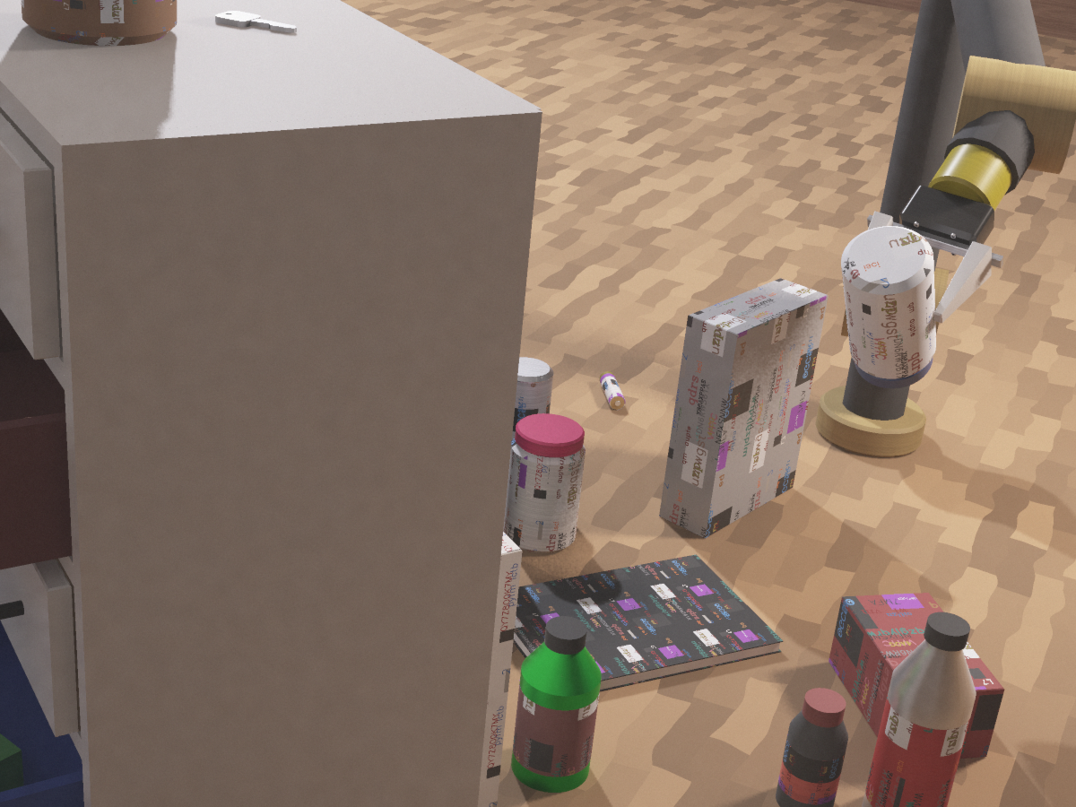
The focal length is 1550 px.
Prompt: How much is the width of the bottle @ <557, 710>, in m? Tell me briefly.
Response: 0.06 metres or so.

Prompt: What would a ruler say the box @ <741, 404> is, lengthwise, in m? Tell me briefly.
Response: close to 0.25 metres

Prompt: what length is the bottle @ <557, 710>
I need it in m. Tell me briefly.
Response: close to 0.14 metres

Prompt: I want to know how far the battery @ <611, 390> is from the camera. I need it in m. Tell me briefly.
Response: 1.76 metres, roughly.

